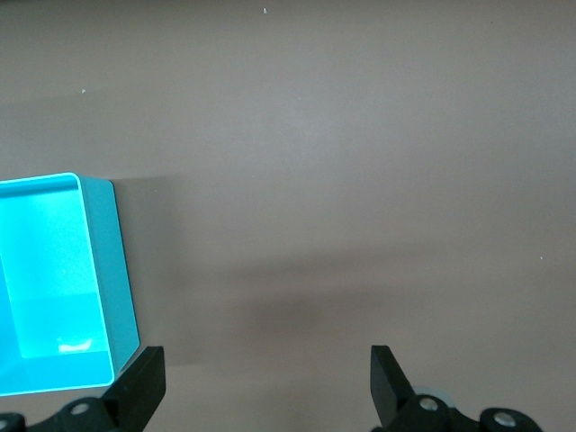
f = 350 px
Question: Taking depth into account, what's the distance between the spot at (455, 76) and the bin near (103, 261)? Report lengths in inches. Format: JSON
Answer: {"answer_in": 24.4}

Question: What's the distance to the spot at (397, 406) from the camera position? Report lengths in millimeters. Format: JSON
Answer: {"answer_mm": 114}

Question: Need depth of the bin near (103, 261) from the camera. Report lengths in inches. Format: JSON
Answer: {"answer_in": 20.8}

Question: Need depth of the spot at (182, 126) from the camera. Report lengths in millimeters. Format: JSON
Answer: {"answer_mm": 574}

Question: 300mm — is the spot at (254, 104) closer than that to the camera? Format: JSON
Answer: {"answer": false}

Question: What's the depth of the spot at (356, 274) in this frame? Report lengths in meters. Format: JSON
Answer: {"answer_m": 0.593}

